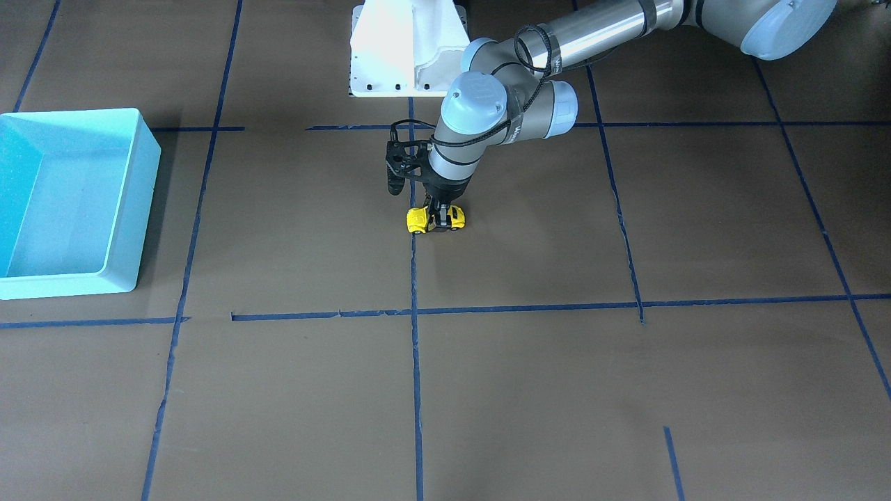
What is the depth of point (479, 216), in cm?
91.8
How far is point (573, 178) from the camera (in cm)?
96.2
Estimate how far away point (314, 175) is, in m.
0.935
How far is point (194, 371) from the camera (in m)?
0.781
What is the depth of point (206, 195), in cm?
91.3
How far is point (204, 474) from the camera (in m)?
0.719
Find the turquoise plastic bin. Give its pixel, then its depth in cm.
(79, 188), 89.6 cm
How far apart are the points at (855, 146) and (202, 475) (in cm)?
139.0
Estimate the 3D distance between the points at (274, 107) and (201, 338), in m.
0.496
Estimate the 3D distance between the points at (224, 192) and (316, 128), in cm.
21.9
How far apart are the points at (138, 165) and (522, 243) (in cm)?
69.7
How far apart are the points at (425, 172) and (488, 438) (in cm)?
42.4
